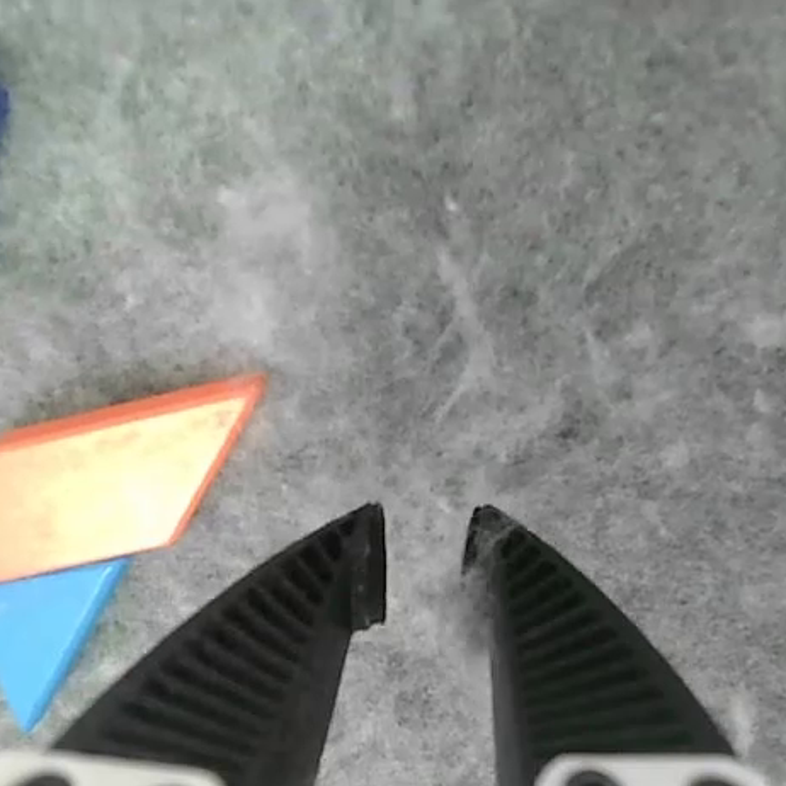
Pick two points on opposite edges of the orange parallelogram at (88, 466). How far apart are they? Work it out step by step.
Real size ≈ 2.5 cm
Edges: (76, 416), (110, 557)
Apparent size = √((110 - 76)² + (557 - 416)²) = 145 px
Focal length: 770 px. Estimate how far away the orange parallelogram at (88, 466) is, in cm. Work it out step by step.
Distance from the camera = focal length · real size / apparent size = 770 · 2.5 / 145 = 13.3 cm
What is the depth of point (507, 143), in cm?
11.8
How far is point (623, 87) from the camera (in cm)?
11.5
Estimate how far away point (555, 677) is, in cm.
9.1
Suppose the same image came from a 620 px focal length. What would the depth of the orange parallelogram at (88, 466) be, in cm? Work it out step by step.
Distance from the camera = focal length · real size / apparent size = 620 · 2.5 / 145 = 10.7 cm
